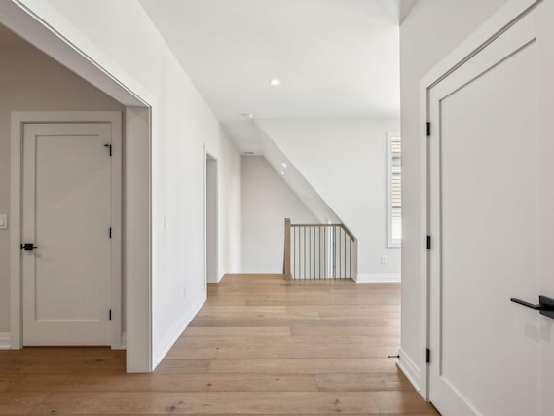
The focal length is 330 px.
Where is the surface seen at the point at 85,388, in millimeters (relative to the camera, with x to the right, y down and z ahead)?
(-1358, 1276, 2358)

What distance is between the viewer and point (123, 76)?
2.13m

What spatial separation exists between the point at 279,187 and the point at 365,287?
196 inches

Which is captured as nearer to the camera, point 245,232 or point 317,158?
point 317,158

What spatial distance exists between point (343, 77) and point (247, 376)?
10.4 ft

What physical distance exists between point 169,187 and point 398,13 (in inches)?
93.1

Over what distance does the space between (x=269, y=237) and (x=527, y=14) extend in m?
8.51

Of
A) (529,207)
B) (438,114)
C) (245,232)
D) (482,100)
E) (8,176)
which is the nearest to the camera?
(529,207)

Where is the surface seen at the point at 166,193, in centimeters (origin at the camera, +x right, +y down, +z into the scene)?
(-98, -13, 296)

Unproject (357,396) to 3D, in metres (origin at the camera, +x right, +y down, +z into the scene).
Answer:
(0.55, 1.27, 2.24)

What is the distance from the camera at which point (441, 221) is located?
2.05 meters

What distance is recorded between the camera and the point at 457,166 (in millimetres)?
1885

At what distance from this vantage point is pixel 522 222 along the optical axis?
1.39 metres

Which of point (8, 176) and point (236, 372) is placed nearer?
point (236, 372)

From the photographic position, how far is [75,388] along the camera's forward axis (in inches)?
93.1

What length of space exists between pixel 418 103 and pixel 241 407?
235 cm

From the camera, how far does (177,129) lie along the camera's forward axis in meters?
3.30

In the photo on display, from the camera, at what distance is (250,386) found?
2.36 metres

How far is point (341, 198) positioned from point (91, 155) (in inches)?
148

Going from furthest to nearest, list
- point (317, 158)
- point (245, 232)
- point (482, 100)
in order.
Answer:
point (245, 232), point (317, 158), point (482, 100)

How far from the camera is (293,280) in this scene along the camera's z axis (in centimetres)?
566

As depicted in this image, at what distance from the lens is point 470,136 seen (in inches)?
68.9

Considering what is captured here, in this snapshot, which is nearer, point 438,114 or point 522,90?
point 522,90
